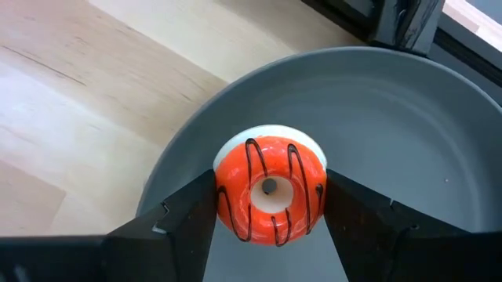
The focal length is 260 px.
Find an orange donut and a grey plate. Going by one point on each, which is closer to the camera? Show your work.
Orange donut: at (271, 169), depth ≈ 9.3 cm
Grey plate: at (401, 121), depth ≈ 12.9 cm
Depths: 9.3 < 12.9
Closer to the camera: orange donut
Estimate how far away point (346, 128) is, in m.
0.129
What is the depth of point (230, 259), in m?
0.133
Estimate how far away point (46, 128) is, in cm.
12.3
